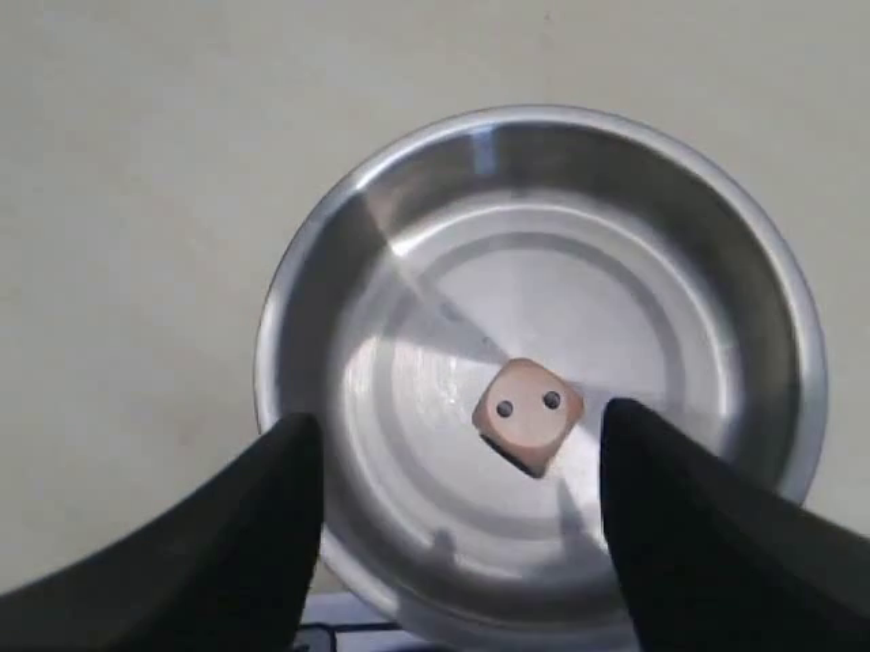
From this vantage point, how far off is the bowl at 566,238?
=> 26.4 centimetres.
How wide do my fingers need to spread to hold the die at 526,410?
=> 2.9 centimetres.
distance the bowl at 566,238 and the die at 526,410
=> 8.1 centimetres.
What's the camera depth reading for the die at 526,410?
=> 21.3 centimetres.
